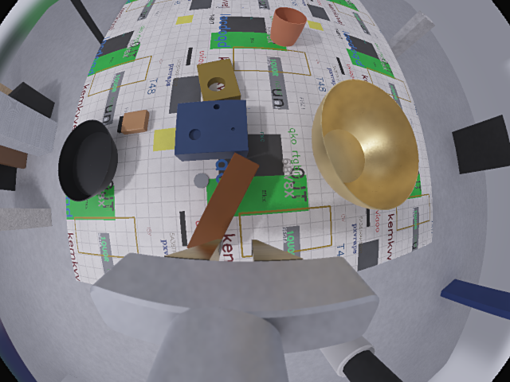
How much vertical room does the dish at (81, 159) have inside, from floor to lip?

26 mm

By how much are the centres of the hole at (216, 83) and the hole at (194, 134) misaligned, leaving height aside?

86 mm

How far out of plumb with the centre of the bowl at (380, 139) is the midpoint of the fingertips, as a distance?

185 mm

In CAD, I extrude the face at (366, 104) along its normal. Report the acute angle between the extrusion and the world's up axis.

69 deg

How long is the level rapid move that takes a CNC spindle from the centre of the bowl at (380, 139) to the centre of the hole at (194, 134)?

202 mm

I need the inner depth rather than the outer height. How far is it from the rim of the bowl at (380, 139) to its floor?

80 mm

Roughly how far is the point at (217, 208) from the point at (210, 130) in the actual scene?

88 mm

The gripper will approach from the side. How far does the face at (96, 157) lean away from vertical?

90 deg

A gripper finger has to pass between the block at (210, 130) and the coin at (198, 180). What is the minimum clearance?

17 mm

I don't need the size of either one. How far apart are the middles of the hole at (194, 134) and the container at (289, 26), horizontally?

247 mm

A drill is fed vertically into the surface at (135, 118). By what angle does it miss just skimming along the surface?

90 deg

